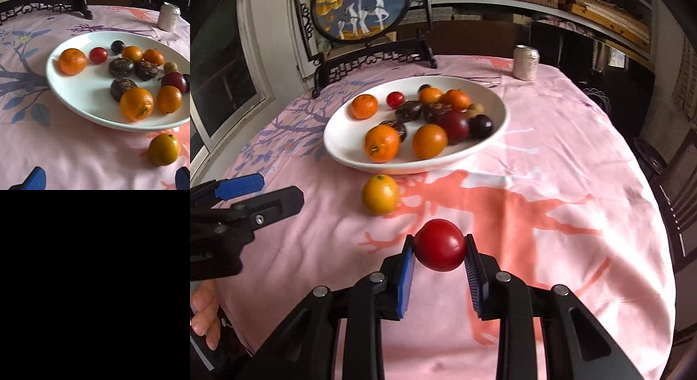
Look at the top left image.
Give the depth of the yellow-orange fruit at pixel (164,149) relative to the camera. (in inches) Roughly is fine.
Roughly 7 in.
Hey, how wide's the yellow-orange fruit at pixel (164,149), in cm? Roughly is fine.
4 cm or so.
